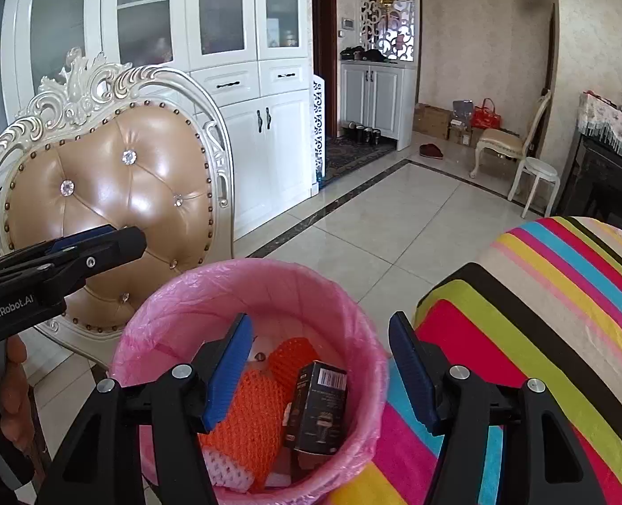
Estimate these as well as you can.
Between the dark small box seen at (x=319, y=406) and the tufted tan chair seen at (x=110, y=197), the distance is 42.1 centimeters.
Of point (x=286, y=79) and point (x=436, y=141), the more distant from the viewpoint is point (x=436, y=141).
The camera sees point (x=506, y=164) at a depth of 251.5 centimeters.
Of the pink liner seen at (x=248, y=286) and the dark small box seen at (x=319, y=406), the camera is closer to the dark small box.
